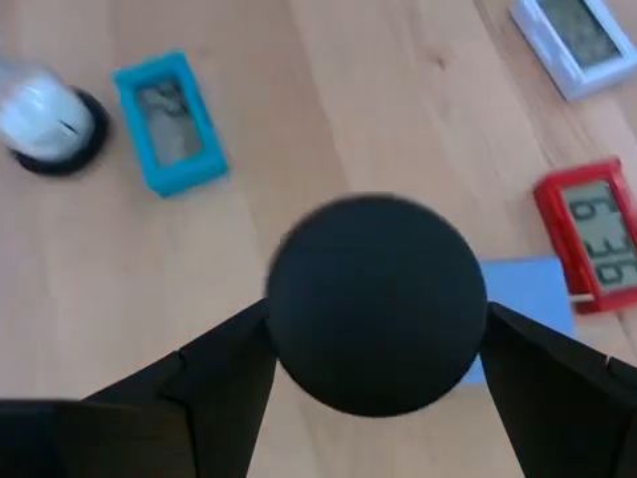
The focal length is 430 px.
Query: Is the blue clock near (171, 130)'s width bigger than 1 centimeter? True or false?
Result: true
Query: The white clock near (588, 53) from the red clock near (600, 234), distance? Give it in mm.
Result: 91 millimeters
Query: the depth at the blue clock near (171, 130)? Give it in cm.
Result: 19.6 centimeters
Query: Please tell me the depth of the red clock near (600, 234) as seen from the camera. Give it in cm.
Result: 18.1 centimeters
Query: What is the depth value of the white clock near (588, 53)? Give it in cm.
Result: 20.5 centimeters
